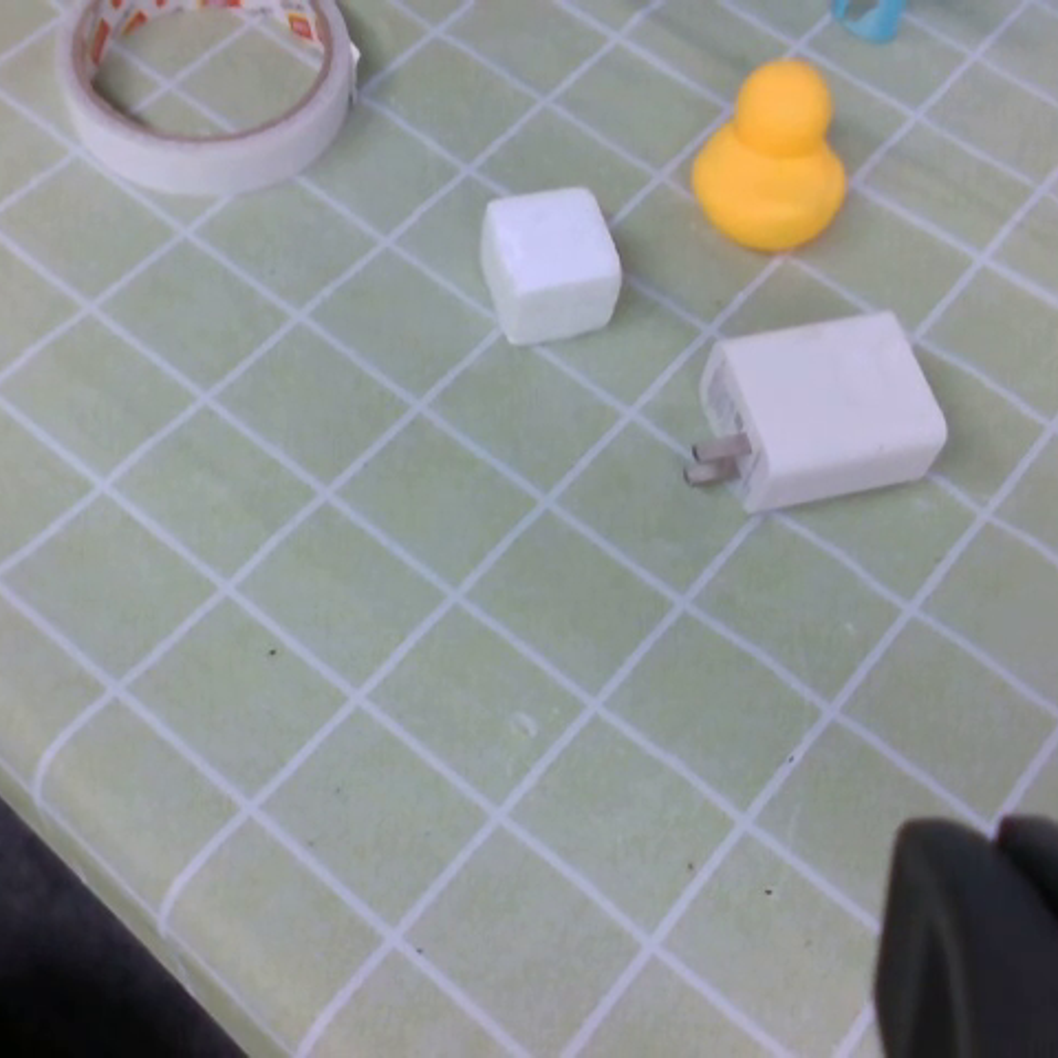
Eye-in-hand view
Input: Do you know how wide the white charger is? (in millimeters) Just the number.
Output: 60
Input: If I'm looking through this camera, how far away is the tabletop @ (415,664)? (in millimeters) Just the number.
Output: 361
Input: Checking: how far is the white charger from my camera right now? (in millimeters) Just the number.
Output: 369
